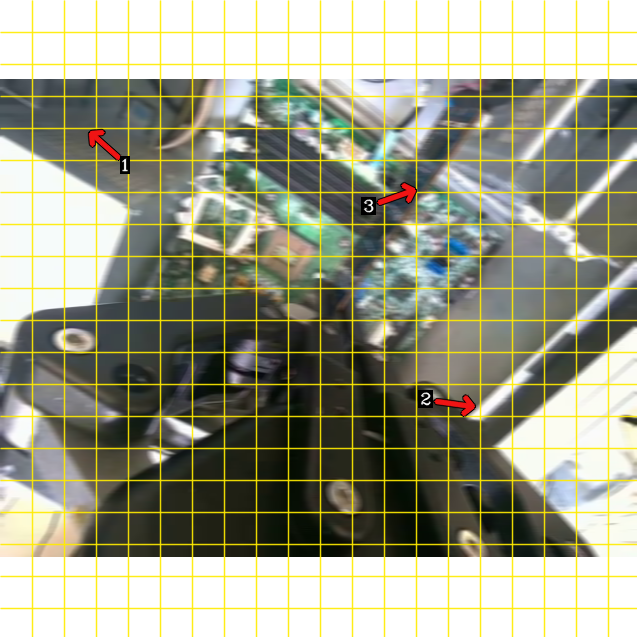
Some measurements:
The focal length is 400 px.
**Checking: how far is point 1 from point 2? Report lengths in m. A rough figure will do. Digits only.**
0.33

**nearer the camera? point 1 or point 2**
point 1

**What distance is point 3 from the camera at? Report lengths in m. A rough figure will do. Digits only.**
0.14

